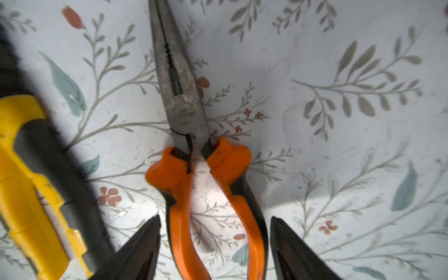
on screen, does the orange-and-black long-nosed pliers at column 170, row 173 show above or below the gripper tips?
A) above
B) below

A) above

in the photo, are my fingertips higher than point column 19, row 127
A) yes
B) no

B) no

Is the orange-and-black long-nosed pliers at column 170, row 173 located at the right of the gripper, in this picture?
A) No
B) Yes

A) No

